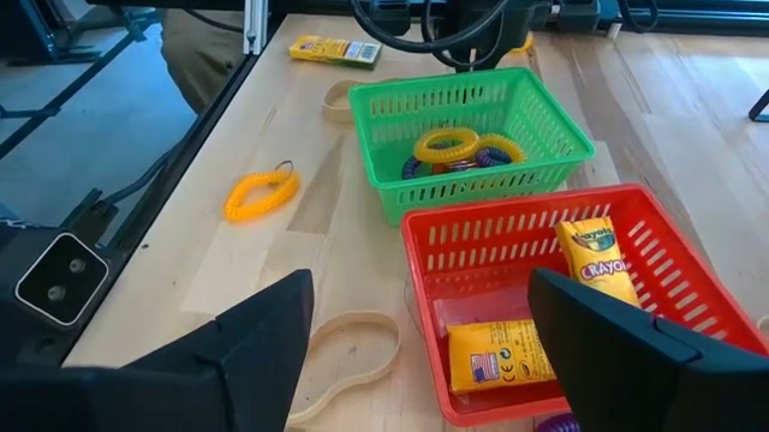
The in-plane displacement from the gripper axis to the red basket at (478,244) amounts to 0.04 m to the right and 0.05 m down.
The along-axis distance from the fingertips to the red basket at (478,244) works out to 0.13 m.
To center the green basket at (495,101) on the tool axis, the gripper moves 0.08 m to the right and 0.03 m up.
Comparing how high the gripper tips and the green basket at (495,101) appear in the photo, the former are lower.
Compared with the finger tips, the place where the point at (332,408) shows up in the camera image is lower.
